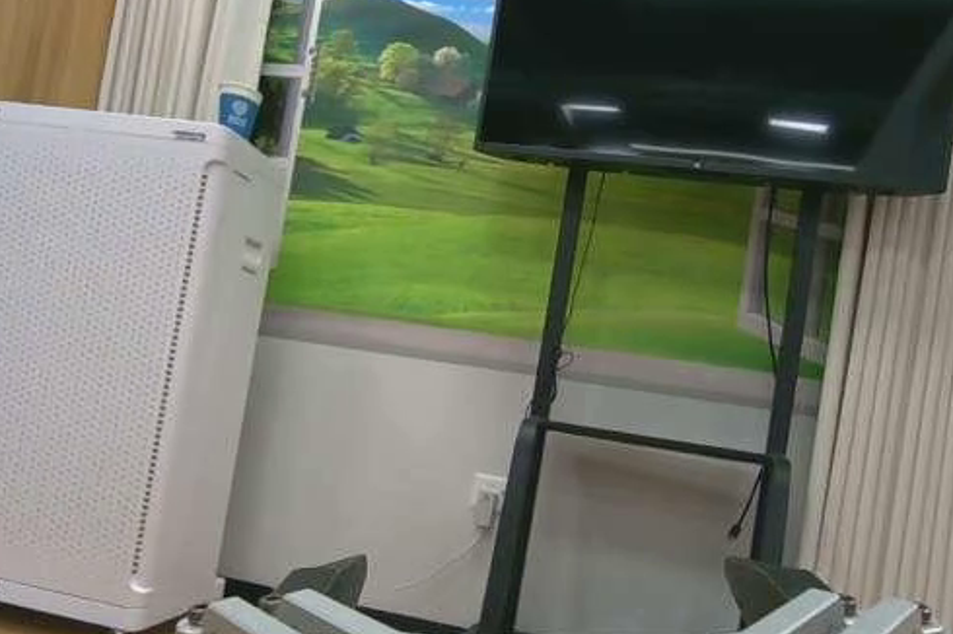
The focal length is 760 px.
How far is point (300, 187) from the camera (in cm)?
195.5
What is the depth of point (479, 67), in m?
1.889
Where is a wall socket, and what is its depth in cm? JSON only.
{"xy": [487, 487], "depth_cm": 183.9}
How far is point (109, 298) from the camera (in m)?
1.484
